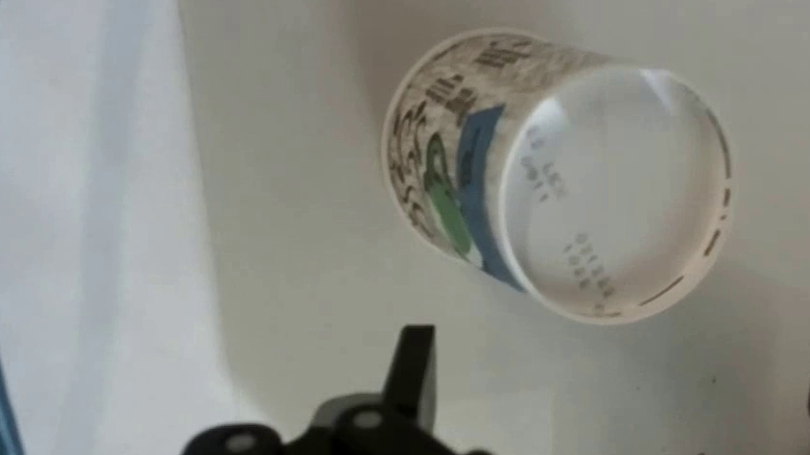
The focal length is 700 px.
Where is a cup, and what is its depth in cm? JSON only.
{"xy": [614, 191], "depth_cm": 15.5}
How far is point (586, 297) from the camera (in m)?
0.160
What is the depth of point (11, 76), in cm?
22.6
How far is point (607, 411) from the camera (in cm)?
31.1
